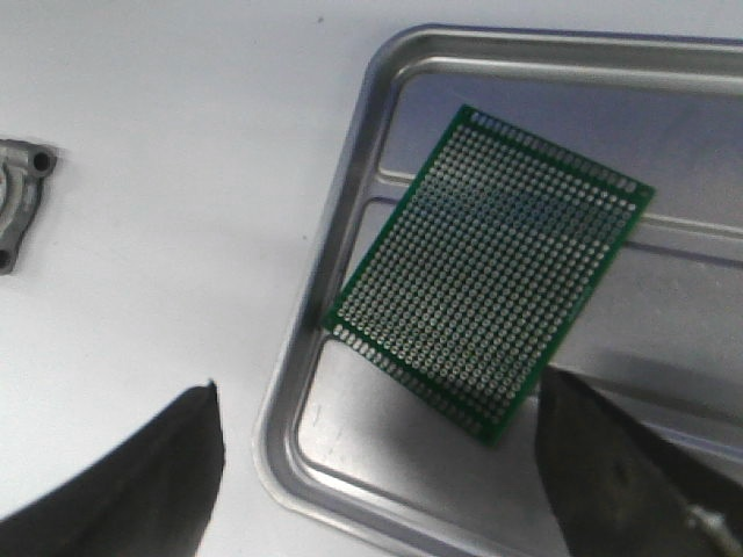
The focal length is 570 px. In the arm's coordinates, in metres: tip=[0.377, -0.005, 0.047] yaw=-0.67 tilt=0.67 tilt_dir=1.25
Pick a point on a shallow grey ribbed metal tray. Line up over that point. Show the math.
Shallow grey ribbed metal tray: at (354, 453)
Going straight down, the gripper lands at: (425, 422)
Gap right in the image: about -0.021 m
Gap up in the image: about -0.008 m
Image right, in the arm's axes = (cos(yaw), sin(yaw)) = (cos(-0.67), sin(-0.67)) = (0.784, -0.621)
Image up, in the arm's axes = (-sin(yaw), cos(yaw)) = (0.621, 0.784)
Move = gap right * image right + gap up * image up = -0.021 * (0.784, -0.621) + (-0.008) * (0.621, 0.784) = (-0.021, 0.007) m
New position = tip + move = (0.377, -0.005) + (-0.021, 0.007) = (0.356, 0.002) m
Distance to move = sqrt((-0.021)^2 + 0.007^2) = 0.022 m
Lined up before the move (within 0.02 m)? 0.022 >= 0.02, so no
